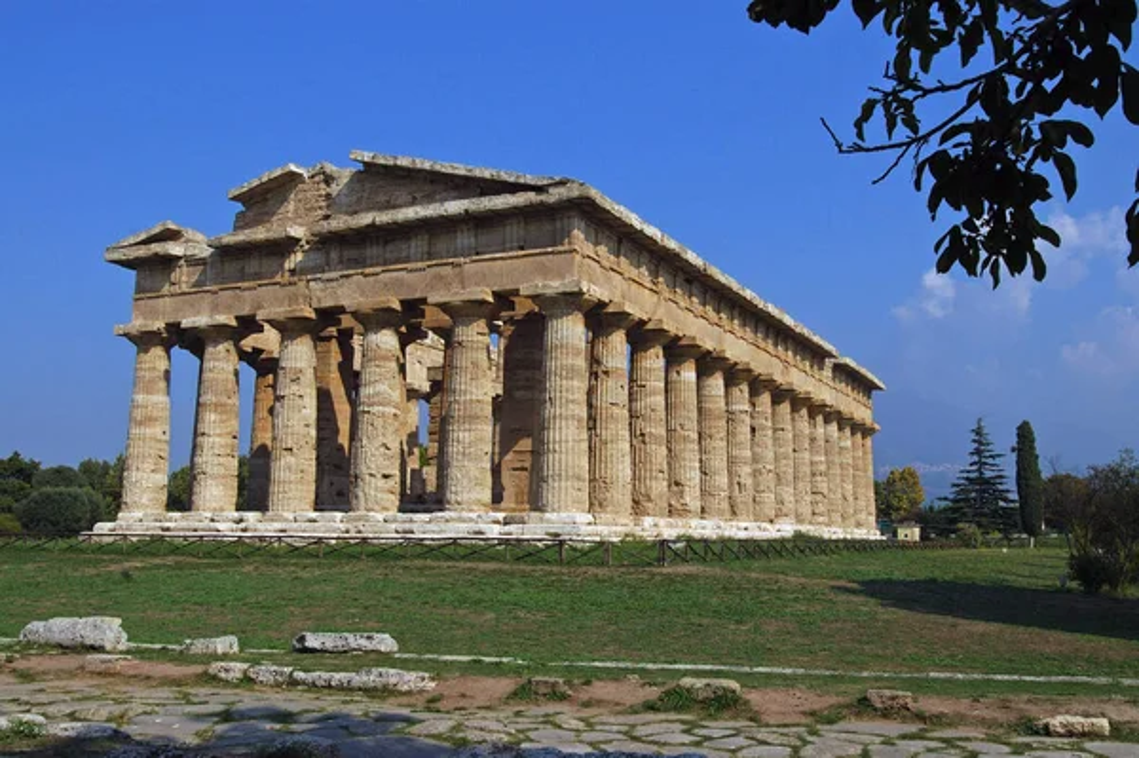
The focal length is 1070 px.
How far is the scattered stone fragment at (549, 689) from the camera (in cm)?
947.7
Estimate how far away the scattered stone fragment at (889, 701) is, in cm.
858.6
